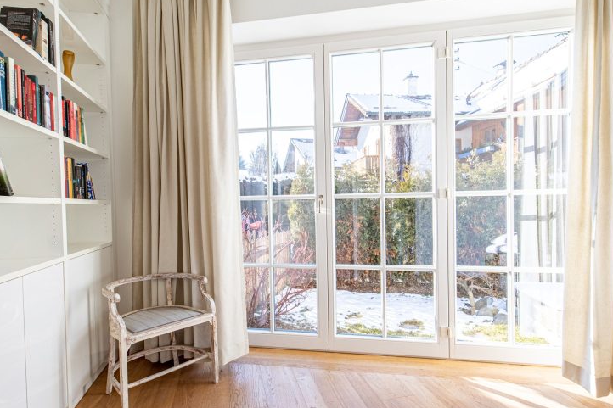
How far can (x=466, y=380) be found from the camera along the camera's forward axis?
1.96 meters

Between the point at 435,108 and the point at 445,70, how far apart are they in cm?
24

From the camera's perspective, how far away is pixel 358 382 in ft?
6.44

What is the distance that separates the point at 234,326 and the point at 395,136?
62.4 inches

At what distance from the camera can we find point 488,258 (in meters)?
2.16

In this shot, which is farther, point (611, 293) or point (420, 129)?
point (420, 129)

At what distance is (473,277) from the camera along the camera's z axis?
2181mm

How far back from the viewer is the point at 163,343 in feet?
6.94

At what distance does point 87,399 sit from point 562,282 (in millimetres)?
2810

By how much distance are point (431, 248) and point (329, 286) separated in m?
0.72

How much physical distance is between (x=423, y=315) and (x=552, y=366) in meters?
0.81

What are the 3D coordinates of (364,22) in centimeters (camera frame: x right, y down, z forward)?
(37, -115, 219)

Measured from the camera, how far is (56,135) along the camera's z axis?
5.38 feet

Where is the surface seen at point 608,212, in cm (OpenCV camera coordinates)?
(151, 4, 170)

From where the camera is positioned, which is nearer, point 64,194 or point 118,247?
point 64,194

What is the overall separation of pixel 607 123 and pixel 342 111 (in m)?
1.42

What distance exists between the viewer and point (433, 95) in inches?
87.1

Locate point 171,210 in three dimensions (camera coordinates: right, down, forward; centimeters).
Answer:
(-82, 4, 210)

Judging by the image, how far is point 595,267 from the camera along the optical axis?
5.66ft

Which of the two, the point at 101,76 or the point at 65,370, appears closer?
the point at 65,370

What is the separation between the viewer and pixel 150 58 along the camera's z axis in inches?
82.9
